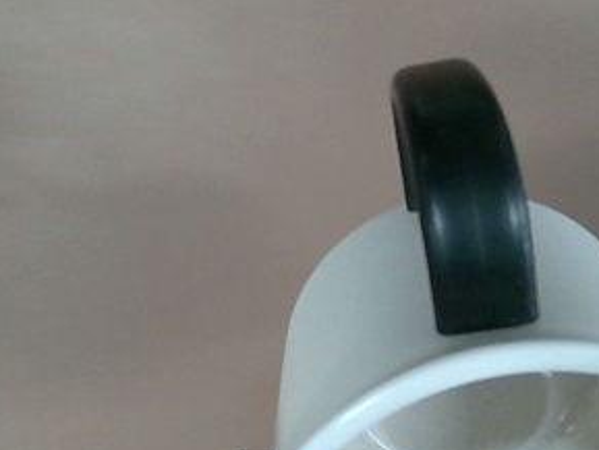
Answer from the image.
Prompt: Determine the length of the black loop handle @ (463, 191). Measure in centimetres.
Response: 4.5

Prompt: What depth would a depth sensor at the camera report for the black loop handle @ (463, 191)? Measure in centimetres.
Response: 11.9

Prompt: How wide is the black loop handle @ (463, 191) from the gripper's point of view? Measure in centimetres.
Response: 1.7

